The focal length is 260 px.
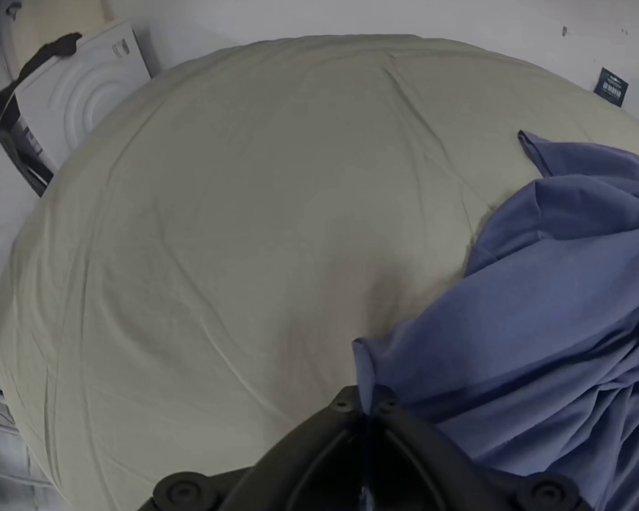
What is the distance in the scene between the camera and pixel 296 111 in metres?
0.206

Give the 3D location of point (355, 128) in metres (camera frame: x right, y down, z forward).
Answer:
(0.026, -0.106, 0.196)

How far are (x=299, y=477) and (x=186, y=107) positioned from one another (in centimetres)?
29.0

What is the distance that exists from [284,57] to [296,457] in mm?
306

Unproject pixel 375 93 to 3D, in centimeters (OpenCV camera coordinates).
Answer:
(4.4, -14.8, 20.2)

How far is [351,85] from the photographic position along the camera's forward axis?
207 millimetres

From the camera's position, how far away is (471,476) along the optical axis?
0.039 metres

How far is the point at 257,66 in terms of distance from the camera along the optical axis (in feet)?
0.695

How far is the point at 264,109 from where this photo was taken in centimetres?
20.7

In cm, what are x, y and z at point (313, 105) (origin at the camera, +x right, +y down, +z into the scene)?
(-1.0, -13.2, 20.5)

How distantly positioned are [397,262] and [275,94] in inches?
7.23

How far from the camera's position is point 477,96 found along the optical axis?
19.3 centimetres

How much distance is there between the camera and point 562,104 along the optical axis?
0.186 meters

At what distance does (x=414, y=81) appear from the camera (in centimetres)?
20.0

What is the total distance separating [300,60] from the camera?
215 millimetres
